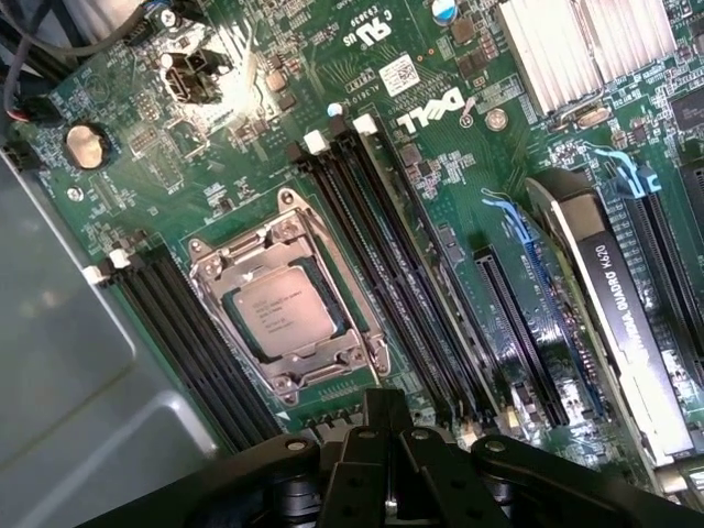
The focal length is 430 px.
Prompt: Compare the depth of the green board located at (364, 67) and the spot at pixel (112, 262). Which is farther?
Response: spot at pixel (112, 262)

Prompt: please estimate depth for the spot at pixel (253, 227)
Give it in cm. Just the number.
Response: 20.5

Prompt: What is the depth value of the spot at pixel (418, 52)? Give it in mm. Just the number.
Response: 165

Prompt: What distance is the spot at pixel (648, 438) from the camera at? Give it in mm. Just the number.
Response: 124

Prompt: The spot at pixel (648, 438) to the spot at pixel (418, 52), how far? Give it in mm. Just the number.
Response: 151

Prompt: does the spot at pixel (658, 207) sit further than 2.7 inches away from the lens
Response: Yep

